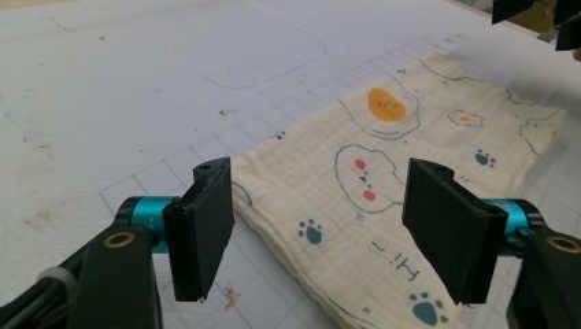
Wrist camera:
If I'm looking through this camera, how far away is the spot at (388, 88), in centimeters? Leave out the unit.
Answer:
26.5
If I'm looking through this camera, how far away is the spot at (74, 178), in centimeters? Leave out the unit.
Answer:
17.3
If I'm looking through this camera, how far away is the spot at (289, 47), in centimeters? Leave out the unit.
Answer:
31.8
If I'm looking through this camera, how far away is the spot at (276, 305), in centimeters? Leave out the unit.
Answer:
14.3
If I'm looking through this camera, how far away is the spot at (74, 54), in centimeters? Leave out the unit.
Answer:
25.4
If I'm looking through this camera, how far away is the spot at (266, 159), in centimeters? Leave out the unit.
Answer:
19.1
